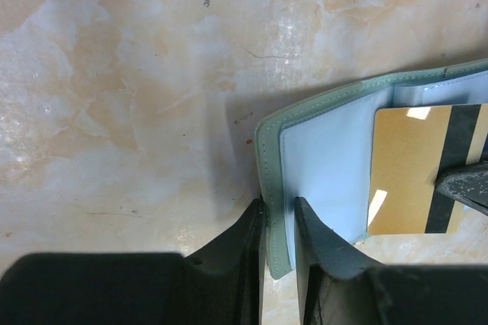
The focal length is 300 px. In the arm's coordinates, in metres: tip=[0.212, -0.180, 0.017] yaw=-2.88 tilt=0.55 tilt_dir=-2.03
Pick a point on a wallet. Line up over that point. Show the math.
Wallet: pixel (314, 137)
Spot straight below the gripper: (279, 204)
Error right in the image ≈ 0.015 m
Error up in the image ≈ 0.035 m
Image right, in the arm's axes = (cos(yaw), sin(yaw)) = (cos(-2.88), sin(-2.88)) = (-0.966, -0.259)
Image up, in the arm's axes = (-sin(yaw), cos(yaw)) = (0.259, -0.966)
Move = error right × image right + error up × image up = 0.015 × (-0.966, -0.259) + 0.035 × (0.259, -0.966) = (-0.005, -0.038) m
Goal = tip + move = (0.212, -0.180) + (-0.005, -0.038) = (0.207, -0.218) m
Distance to move = √((-0.005)² + (-0.038)²) = 0.038 m
Lined up already (within 0.02 m)? 0.038 ≥ 0.02, so no
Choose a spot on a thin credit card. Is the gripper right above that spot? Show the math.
Thin credit card: pixel (429, 138)
Spot straight below the gripper: (279, 204)
Error right in the image ≈ 0.075 m
Error up in the image ≈ 0.031 m
Image right, in the arm's axes = (cos(yaw), sin(yaw)) = (cos(-2.88), sin(-2.88)) = (-0.966, -0.259)
Image up, in the arm's axes = (-sin(yaw), cos(yaw)) = (0.259, -0.966)
Move = error right × image right + error up × image up = 0.075 × (-0.966, -0.259) + 0.031 × (0.259, -0.966) = (-0.064, -0.049) m
Goal = tip + move = (0.212, -0.180) + (-0.064, -0.049) = (0.148, -0.229) m
Distance to move = √((-0.064)² + (-0.049)²) = 0.081 m
Lined up (within 0.02 m)? 0.081 ≥ 0.02, so no
